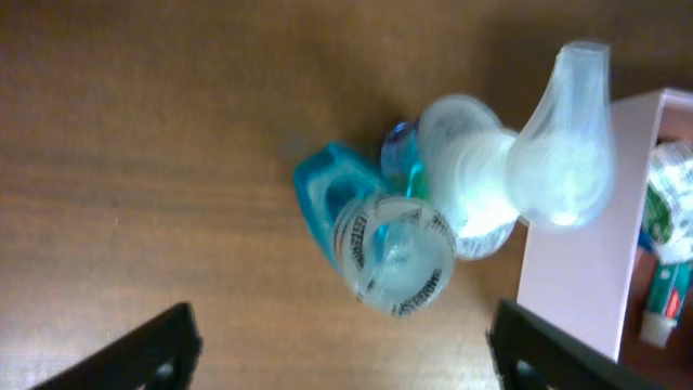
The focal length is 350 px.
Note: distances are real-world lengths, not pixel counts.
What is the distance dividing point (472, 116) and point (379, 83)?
114 mm

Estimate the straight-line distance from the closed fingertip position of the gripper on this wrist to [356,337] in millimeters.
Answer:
194

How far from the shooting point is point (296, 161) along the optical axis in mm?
263

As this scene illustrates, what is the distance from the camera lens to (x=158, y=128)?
0.821ft

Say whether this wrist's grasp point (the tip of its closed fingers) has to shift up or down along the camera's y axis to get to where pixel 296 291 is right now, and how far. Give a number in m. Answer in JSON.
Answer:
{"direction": "down", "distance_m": 0.039}

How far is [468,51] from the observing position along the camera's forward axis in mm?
277

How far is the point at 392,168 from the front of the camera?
0.23m

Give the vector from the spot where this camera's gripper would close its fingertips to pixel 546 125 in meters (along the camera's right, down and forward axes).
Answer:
(0.062, -0.055, 0.012)

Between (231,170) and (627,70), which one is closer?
(231,170)

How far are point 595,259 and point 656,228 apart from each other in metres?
0.10

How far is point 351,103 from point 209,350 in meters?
0.21

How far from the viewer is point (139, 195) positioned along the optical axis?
0.25 metres

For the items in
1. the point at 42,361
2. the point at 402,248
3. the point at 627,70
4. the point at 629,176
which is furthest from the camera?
the point at 627,70

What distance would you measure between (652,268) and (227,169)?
362 millimetres

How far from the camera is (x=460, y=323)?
28.4cm

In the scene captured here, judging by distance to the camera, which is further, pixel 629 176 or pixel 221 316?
pixel 221 316

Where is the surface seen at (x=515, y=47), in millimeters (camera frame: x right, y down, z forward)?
(136, -120, 282)

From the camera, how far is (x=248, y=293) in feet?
0.86

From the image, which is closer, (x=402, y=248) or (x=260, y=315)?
(x=402, y=248)

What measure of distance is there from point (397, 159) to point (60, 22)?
0.25 meters

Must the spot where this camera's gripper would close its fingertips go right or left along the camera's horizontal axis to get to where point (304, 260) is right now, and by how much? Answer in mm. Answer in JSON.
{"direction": "left", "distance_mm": 31}

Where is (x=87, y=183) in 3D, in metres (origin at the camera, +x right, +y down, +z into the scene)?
(-0.184, -0.008, 0.245)

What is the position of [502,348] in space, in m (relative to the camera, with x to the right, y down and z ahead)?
(0.040, 0.039, 0.089)

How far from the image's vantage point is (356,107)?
10.52 inches

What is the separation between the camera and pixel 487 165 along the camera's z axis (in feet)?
0.45

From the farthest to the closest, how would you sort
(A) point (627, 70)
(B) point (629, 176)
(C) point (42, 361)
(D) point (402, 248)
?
(A) point (627, 70) > (C) point (42, 361) > (B) point (629, 176) > (D) point (402, 248)

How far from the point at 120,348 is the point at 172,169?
207 millimetres
